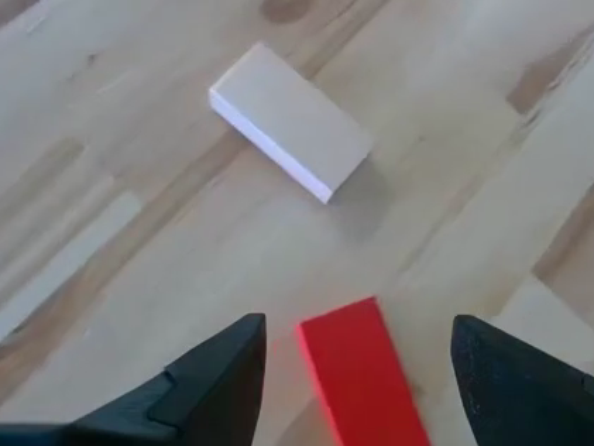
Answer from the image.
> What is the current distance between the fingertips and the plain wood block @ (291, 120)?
About 0.099 meters.
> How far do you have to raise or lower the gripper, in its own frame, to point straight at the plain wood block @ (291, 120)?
Up 0.045 meters.
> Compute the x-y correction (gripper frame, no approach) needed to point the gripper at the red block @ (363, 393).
Right 0.003 meters; down 0.043 meters.
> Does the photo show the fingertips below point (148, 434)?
No.
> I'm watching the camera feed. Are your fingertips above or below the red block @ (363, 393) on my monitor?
Above.
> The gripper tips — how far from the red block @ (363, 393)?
About 0.056 meters.
